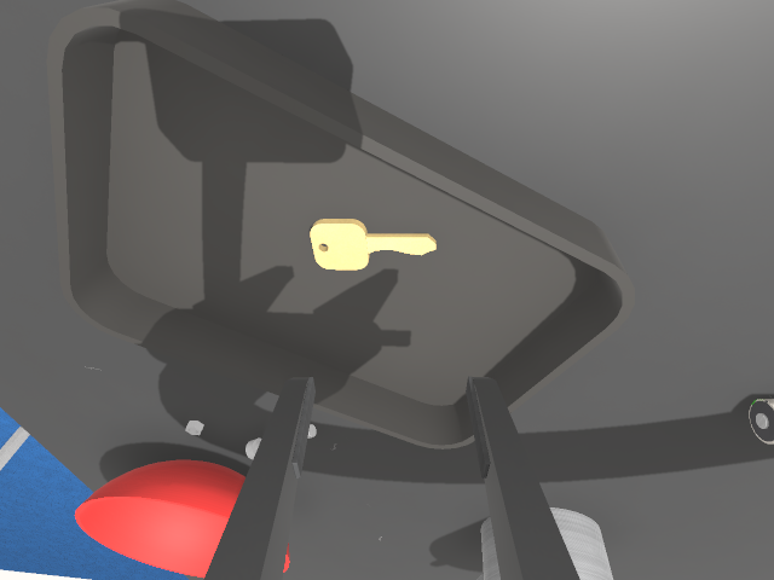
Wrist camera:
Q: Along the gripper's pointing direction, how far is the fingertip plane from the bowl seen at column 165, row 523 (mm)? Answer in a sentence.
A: In the pointing direction, the distance still to close between the jaws and the bowl seen at column 165, row 523 is 96 millimetres.
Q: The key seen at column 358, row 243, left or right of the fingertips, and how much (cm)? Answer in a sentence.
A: In the left-right direction, the key seen at column 358, row 243 is displaced from the claw by 1.2 centimetres left.
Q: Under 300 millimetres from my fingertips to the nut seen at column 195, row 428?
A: Yes.
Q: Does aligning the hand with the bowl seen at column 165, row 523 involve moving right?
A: No.
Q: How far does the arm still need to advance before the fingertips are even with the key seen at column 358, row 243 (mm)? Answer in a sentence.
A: Looking down the gripper's axis, the fingertips are behind the key seen at column 358, row 243 by 77 millimetres.
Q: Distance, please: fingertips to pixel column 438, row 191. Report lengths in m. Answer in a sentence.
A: From the end effector fingertips to pixel column 438, row 191 it is 0.079 metres.
